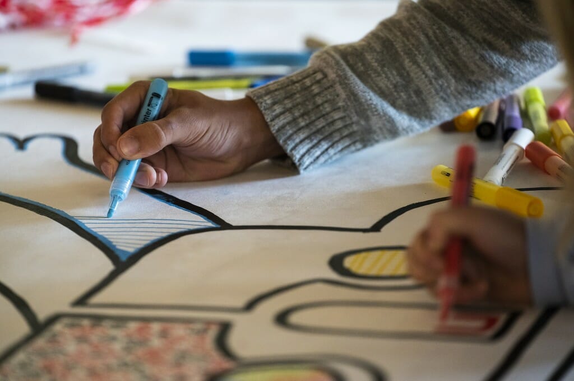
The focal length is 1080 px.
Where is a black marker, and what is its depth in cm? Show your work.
Pixel: (71, 94)
Opposite edges: (34, 88), (111, 99)
Size in the image = √((111 - 34)² + (99 - 88)²) = 78 px
True size ≈ 8.4 cm
Depth = focal length · true size / size in the image = 1080 · 8.4 / 78 = 116.3 cm
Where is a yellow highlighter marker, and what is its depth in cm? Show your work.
Pixel: (494, 193)
Opposite edges: (432, 172), (544, 211)
Size in the image = √((544 - 432)² + (211 - 172)²) = 119 px
True size ≈ 9.2 cm
Depth = focal length · true size / size in the image = 1080 · 9.2 / 119 = 83.5 cm
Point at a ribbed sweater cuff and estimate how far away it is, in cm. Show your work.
Pixel: (308, 117)
Opposite edges: (273, 81), (344, 154)
Size in the image = √((344 - 273)² + (154 - 81)²) = 102 px
True size ≈ 8.9 cm
Depth = focal length · true size / size in the image = 1080 · 8.9 / 102 = 94.2 cm
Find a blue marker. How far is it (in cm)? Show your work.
Pixel: (134, 164)
Opposite edges: (109, 217), (161, 79)
Size in the image = √((161 - 109)² + (217 - 79)²) = 147 px
True size ≈ 12.0 cm
Depth = focal length · true size / size in the image = 1080 · 12.0 / 147 = 88.2 cm
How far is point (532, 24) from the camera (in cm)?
92.8
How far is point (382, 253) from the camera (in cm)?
79.2
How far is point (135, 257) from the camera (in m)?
0.79
